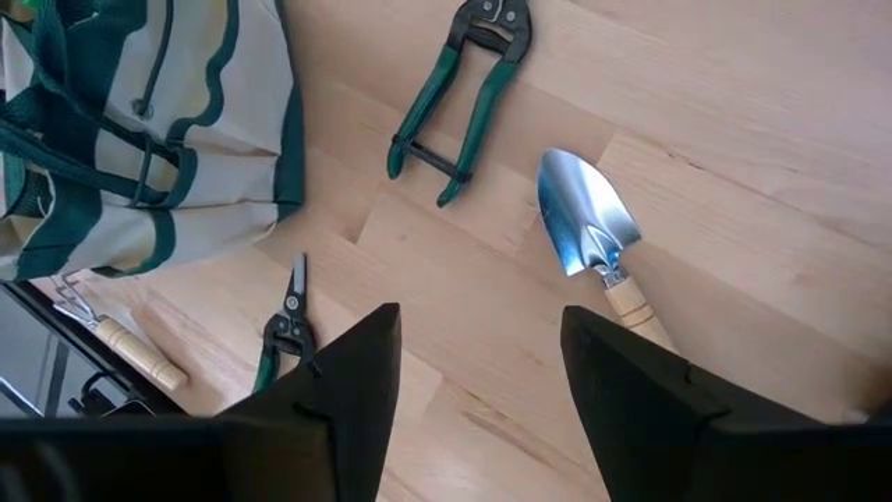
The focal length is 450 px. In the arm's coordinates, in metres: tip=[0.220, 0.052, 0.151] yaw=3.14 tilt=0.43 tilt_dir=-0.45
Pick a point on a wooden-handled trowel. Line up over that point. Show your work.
Wooden-handled trowel: at (590, 223)
Going straight down, the gripper lands at: (570, 236)
Error right in the picture ~ 0.010 m
Error up in the picture ~ 0.007 m
Picture right, in the arm's axes = (cos(yaw), sin(yaw)) = (cos(3.14), sin(3.14)) = (-1.000, 0.002)
Picture up, in the arm's axes = (-sin(yaw), cos(yaw)) = (-0.002, -1.000)
Move = error right * picture right + error up * picture up = 0.010 * (-1.000, 0.002) + 0.007 * (-0.002, -1.000) = (-0.010, -0.007) m
New position = tip + move = (0.220, 0.052) + (-0.010, -0.007) = (0.210, 0.045) m
Distance to move = sqrt((-0.010)**2 + (-0.007)**2) = 0.012 m
Already lined up (within 0.02 m)? 0.012 < 0.02, so yes
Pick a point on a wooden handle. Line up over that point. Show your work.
Wooden handle: at (113, 333)
Going straight down, the gripper lands at: (570, 236)
Error right in the picture ~ -0.383 m
Error up in the picture ~ -0.107 m
Picture right, in the arm's axes = (cos(yaw), sin(yaw)) = (cos(3.14), sin(3.14)) = (-1.000, 0.002)
Picture up, in the arm's axes = (-sin(yaw), cos(yaw)) = (-0.002, -1.000)
Move = error right * picture right + error up * picture up = -0.383 * (-1.000, 0.002) + (-0.107) * (-0.002, -1.000) = (0.383, 0.106) m
New position = tip + move = (0.220, 0.052) + (0.383, 0.106) = (0.603, 0.158) m
Distance to move = sqrt(0.383**2 + 0.106**2) = 0.397 m
Already lined up (within 0.02 m)? 0.397 >= 0.02, so no
